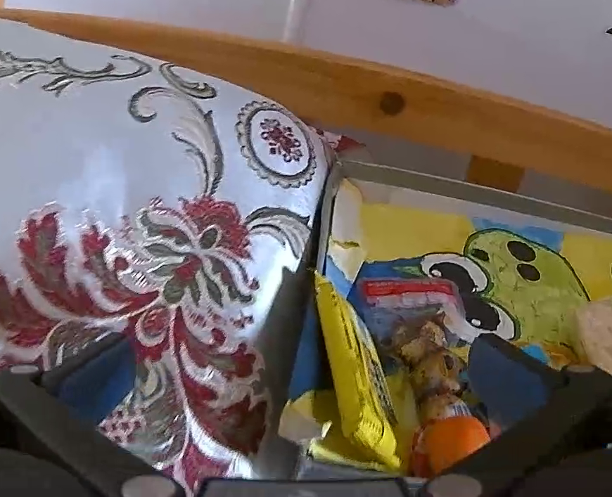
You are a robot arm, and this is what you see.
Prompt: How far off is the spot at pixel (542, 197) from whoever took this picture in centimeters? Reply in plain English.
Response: The spot at pixel (542, 197) lies at roughly 43.3 cm from the camera.

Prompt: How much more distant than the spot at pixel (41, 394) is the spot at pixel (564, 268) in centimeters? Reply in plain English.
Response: Along the optical axis, the spot at pixel (564, 268) is offset behind the spot at pixel (41, 394) by 30.3 cm.

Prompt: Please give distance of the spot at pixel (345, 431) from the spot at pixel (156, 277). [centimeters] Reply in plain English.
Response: The vector from the spot at pixel (345, 431) to the spot at pixel (156, 277) has a length of 11.4 cm.

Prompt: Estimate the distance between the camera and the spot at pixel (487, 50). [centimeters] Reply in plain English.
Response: The spot at pixel (487, 50) appears at a camera distance of 44.1 cm.

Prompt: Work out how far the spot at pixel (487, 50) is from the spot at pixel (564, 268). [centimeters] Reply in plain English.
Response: The distance of the spot at pixel (487, 50) from the spot at pixel (564, 268) is about 21.2 cm.

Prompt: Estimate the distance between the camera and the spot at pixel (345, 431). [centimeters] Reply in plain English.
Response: The estimated depth of the spot at pixel (345, 431) from the camera is 20.2 cm.

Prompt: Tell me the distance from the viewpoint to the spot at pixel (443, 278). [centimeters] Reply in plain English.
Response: The camera sees the spot at pixel (443, 278) at a depth of 35.0 cm.

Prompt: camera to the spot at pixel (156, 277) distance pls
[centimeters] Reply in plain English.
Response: By my estimate, the spot at pixel (156, 277) is 24.3 cm from the camera.

